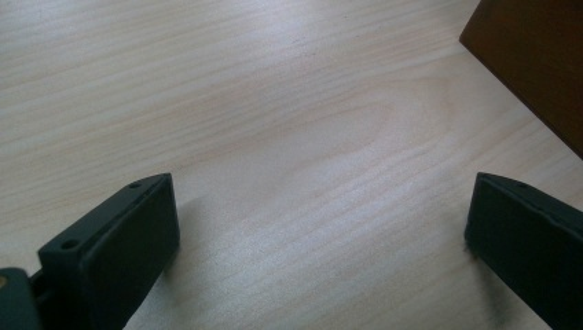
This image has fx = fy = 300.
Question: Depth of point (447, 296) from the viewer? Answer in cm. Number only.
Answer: 9.1

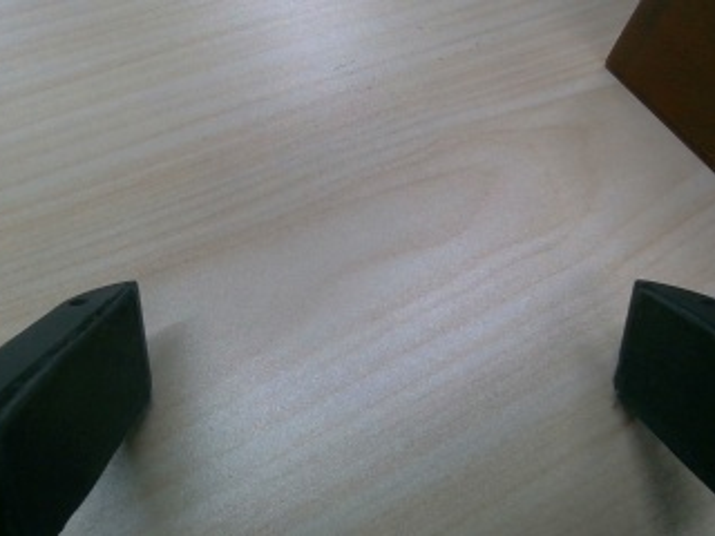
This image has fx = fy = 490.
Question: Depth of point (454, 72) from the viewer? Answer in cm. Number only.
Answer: 14.1

